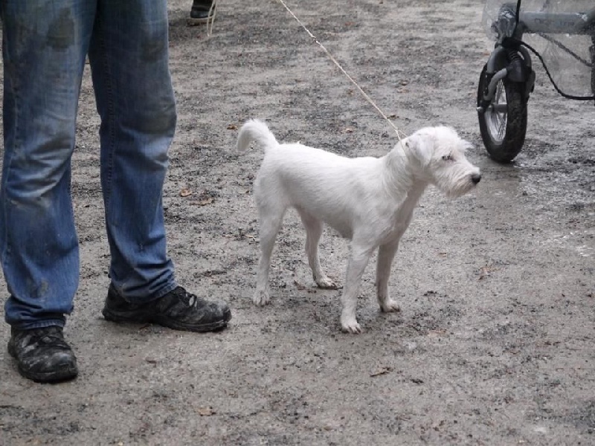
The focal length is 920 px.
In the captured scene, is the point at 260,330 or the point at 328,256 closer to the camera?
the point at 260,330

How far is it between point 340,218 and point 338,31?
651cm

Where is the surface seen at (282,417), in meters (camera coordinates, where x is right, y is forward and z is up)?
(-0.05, 2.98, -0.63)

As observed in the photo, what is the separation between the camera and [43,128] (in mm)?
2990

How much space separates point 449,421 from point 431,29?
24.2ft

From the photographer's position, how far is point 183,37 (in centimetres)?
974

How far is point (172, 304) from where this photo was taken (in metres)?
3.55

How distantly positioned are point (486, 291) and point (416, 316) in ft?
1.34

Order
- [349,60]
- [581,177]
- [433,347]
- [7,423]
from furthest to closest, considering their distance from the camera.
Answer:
[349,60], [581,177], [433,347], [7,423]

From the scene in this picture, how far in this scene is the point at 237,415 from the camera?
2.99m

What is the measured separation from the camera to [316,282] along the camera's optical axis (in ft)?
13.4

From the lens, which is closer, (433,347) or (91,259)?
(433,347)

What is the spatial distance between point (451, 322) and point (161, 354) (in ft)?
3.83

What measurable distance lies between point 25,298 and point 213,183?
240 centimetres

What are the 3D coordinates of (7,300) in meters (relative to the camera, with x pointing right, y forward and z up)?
(-1.02, 3.24, -0.27)

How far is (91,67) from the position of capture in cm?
330

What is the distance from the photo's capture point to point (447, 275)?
4.18 metres

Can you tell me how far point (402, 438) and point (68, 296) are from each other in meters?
1.26

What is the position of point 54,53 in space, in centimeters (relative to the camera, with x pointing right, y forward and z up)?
(-78, 294, 54)

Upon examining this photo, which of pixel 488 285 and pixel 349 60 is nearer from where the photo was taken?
pixel 488 285

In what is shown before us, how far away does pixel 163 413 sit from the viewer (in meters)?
2.99

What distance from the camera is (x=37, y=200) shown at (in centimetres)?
305

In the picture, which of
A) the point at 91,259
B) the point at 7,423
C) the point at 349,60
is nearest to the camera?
the point at 7,423
